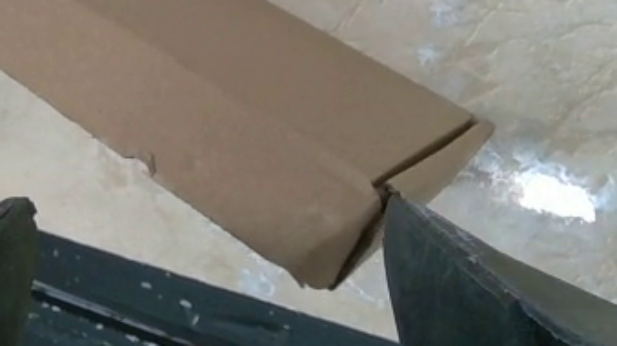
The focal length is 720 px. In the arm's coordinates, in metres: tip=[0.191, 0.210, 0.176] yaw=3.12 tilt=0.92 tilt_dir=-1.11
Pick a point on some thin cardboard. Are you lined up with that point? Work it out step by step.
Thin cardboard: pixel (281, 132)
Going straight down, the gripper lands at: (257, 194)
Gap right in the image ≈ 0.001 m
Gap up in the image ≈ 0.013 m
Image right, in the arm's axes = (cos(yaw), sin(yaw)) = (cos(3.12), sin(3.12)) = (-1.000, 0.022)
Image up, in the arm's axes = (-sin(yaw), cos(yaw)) = (-0.022, -1.000)
Move = gap right * image right + gap up * image up = 0.001 * (-1.000, 0.022) + 0.013 * (-0.022, -1.000) = (-0.001, -0.013) m
New position = tip + move = (0.191, 0.210) + (-0.001, -0.013) = (0.190, 0.197) m
Length of the move = sqrt((-0.001)^2 + (-0.013)^2) = 0.013 m
Lined up (within 0.02 m)? 0.013 < 0.02, so yes
